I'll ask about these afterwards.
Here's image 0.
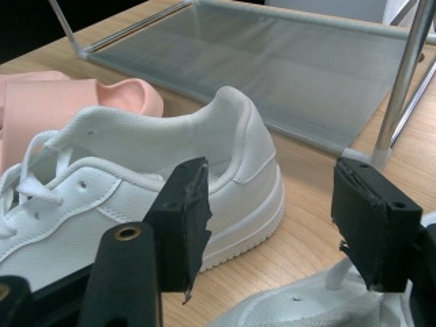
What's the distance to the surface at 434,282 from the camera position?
5.8 centimeters
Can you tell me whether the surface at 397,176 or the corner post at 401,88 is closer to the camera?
The corner post at 401,88
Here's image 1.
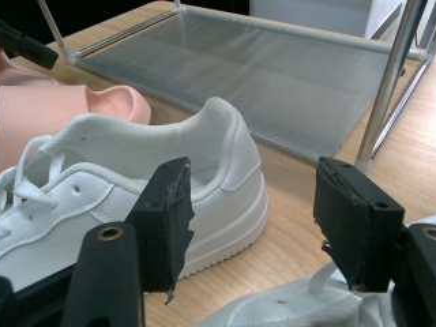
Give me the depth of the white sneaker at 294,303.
9.7 centimeters
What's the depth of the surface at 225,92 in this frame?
37.7 centimeters
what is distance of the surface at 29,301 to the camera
6.2 centimeters
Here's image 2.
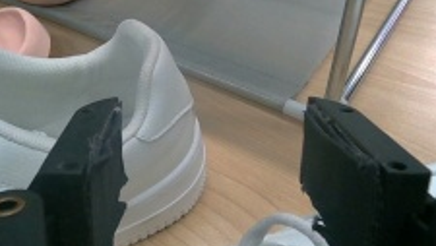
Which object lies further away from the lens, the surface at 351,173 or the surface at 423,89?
The surface at 423,89
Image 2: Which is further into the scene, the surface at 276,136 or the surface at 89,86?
The surface at 276,136
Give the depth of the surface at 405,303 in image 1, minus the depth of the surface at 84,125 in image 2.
-2.2 centimeters
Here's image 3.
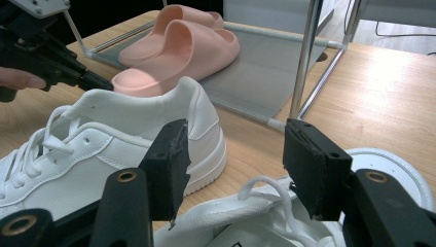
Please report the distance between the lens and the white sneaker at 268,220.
13.5 centimeters
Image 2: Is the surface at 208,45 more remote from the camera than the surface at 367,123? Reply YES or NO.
YES
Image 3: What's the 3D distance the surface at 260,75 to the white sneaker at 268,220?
28.2 centimeters
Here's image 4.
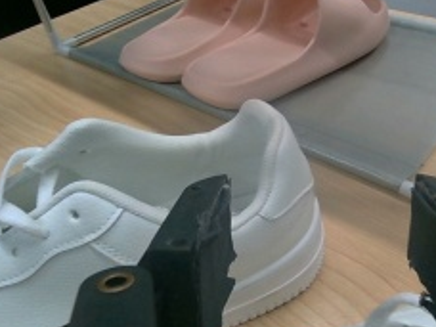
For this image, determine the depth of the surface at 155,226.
18.2 centimeters
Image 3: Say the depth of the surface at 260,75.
37.6 centimeters
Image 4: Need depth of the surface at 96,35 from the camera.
57.0 centimeters
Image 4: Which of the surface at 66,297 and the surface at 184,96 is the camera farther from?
The surface at 184,96
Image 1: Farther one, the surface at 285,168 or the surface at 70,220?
The surface at 285,168
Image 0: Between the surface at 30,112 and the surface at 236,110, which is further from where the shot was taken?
The surface at 30,112
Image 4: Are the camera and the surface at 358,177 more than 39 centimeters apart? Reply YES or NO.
NO
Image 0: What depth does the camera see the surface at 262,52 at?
41.2 centimeters
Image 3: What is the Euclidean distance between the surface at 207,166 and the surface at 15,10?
25.3 centimeters
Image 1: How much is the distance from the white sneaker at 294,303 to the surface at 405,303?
3.7 centimeters
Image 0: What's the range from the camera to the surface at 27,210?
16.1 centimeters
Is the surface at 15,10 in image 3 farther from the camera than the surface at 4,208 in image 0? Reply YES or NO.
YES
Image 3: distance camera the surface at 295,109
25.1 centimeters
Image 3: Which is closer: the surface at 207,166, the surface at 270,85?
The surface at 207,166
